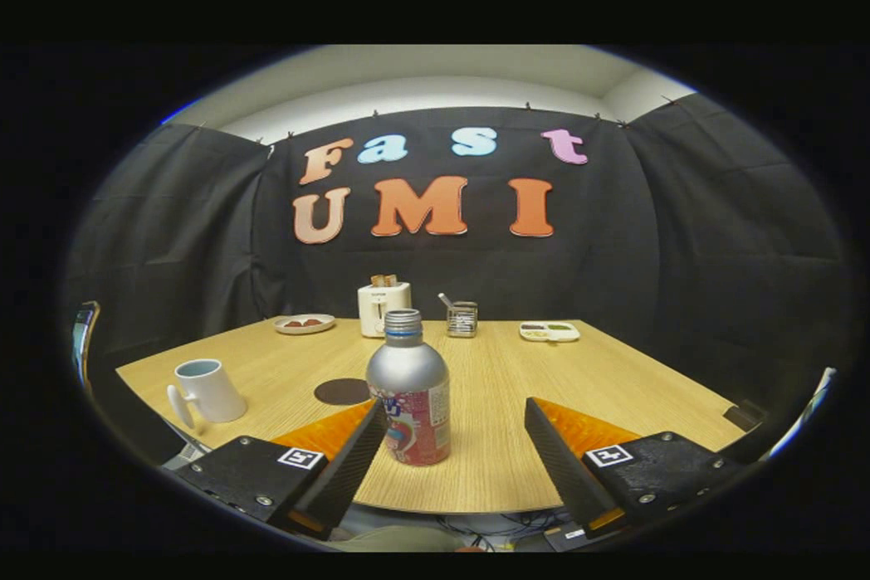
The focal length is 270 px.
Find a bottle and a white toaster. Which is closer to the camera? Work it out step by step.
Bottle: at (394, 388), depth ≈ 19.3 cm
White toaster: at (383, 299), depth ≈ 72.2 cm
Comparison: 19.3 < 72.2
Answer: bottle
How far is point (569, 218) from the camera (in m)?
0.860
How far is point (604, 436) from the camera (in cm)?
8.7
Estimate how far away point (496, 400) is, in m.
0.356
